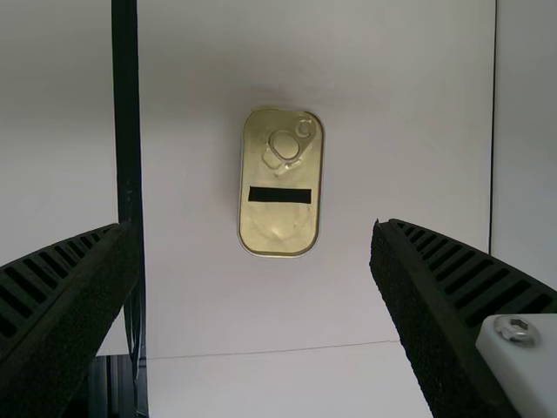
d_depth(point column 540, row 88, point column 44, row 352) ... 7.9 inches.
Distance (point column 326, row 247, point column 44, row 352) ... 9.4 inches.
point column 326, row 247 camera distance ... 11.3 inches.
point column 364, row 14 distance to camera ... 11.1 inches.
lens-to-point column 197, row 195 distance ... 10.6 inches.
